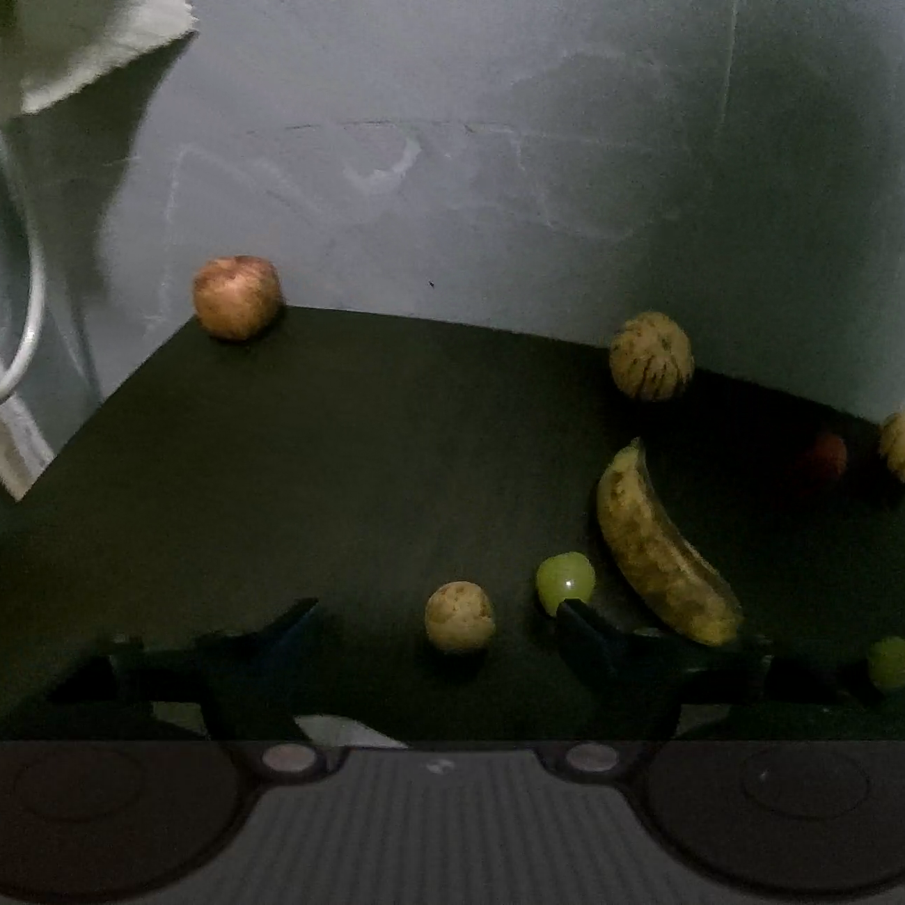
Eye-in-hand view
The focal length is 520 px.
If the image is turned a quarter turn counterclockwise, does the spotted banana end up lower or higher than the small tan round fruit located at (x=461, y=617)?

higher

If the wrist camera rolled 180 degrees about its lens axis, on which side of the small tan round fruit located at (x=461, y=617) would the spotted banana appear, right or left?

left

